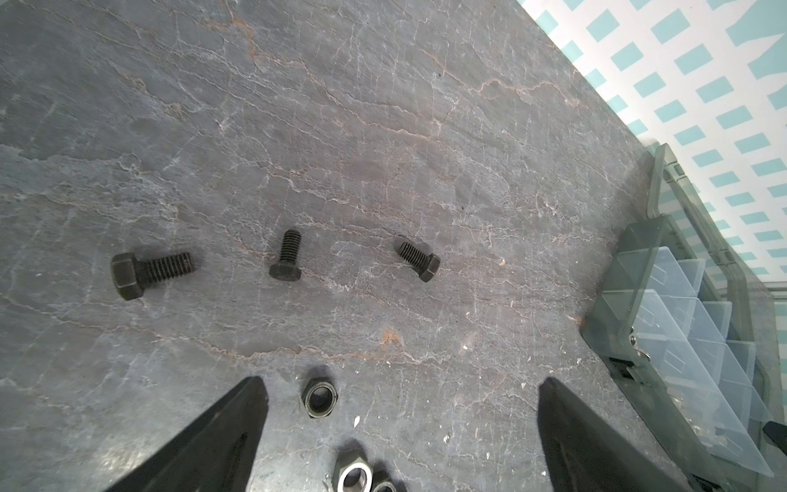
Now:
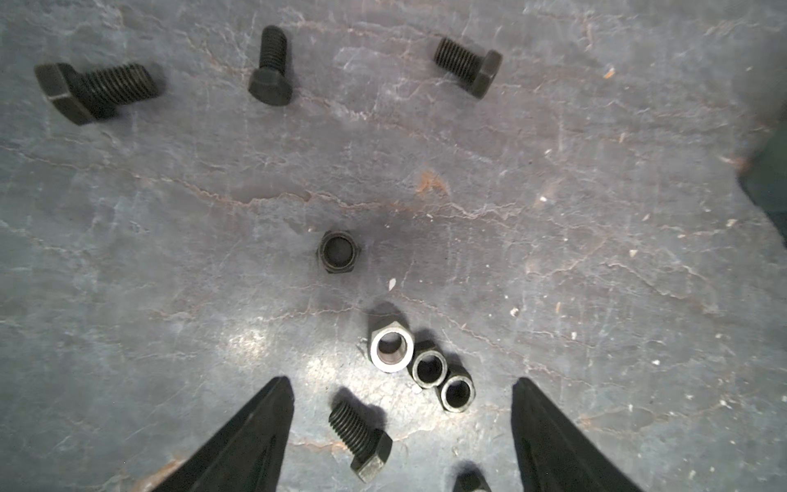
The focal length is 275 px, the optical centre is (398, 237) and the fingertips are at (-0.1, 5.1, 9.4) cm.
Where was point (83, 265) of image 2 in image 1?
[82, 421]
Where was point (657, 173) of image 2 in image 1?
[533, 327]
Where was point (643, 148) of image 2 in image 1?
[524, 311]
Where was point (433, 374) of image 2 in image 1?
out of view
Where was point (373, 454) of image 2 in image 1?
out of view
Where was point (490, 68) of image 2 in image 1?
[433, 269]
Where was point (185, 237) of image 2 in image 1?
[189, 388]
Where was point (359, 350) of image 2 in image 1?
[324, 486]
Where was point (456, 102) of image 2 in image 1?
[410, 279]
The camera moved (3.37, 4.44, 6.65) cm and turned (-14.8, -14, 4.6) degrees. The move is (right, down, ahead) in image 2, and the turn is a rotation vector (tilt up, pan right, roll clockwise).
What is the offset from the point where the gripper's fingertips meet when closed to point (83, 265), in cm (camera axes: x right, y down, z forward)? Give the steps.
Match in image 1: (82, 421)
Lens distortion: small
With the camera's turn undone = (82, 421) rotated by (14.8, 14, -4.6) degrees = (237, 324)
Shift in x = 237 - 83 = 154 px
Pixels from centre = 237 - 398 = -161 px
Depth = (focal length * move right - pixels from centre * move ahead) / shift = (275 * 3.37 - (-161) * 6.65) / 154 = (926.75 - (-1070.65)) / 154 = 1997.4 / 154 = 13.0 cm
Right of the camera = (x - centre x) * depth / focal length = (83 - 398) * 13.0 / 275 = -14.9 cm
Down from the camera = (y - centre y) * depth / focal length = (265 - 237) * 13.0 / 275 = 1.3 cm
From the fingertips = (right, down, depth) - fingertips = (-14.9, 1.3, 13.0) - (-0.1, 5.1, 9.4) = (-14.8, -3.8, 3.6) cm
If I closed now, would that point be between the fingertips? no
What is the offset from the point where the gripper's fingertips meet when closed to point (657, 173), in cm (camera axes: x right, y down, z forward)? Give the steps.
Match in image 1: (533, 327)
Lens distortion: small, but non-square pixels can throw off triangulation
Depth by eye ~ 18.9 cm
Right of the camera ~ 17.8 cm
Down from the camera ~ -4.1 cm
From the fingertips = (right, down, depth) - fingertips = (17.8, -4.1, 18.9) - (-0.1, 5.1, 9.4) = (17.9, -9.2, 9.5) cm
If I closed now, would that point be between the fingertips? no
